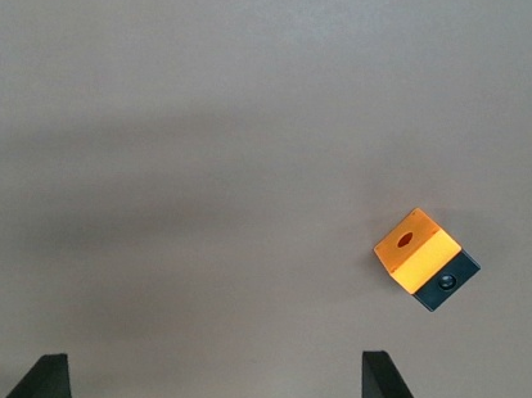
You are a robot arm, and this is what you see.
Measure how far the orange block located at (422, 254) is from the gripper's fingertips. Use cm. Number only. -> 39.4
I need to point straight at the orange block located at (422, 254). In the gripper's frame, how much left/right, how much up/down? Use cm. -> right 19.2, down 5.6
